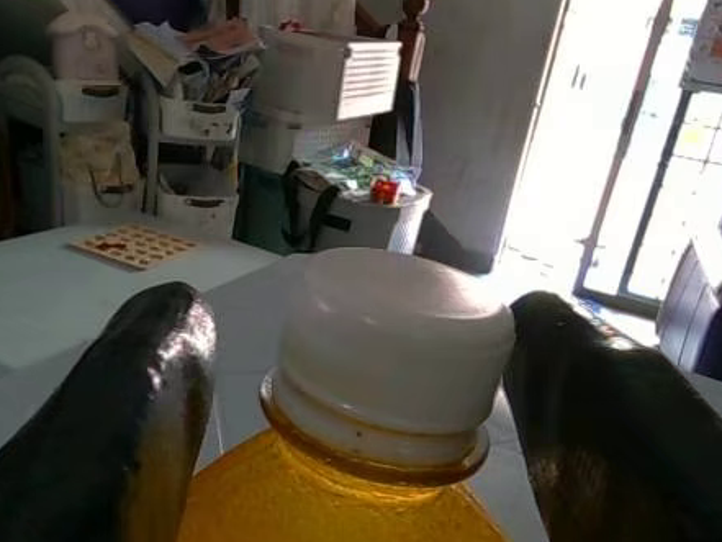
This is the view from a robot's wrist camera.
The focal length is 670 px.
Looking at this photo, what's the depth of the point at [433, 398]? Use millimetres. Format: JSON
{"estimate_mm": 78}

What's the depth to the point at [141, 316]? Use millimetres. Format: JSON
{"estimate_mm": 84}

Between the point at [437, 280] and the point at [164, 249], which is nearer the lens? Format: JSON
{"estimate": "point at [437, 280]"}

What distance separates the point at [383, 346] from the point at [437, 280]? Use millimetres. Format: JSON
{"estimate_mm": 17}

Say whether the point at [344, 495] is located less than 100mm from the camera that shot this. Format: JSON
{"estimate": true}

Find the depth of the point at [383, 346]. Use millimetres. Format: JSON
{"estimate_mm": 77}

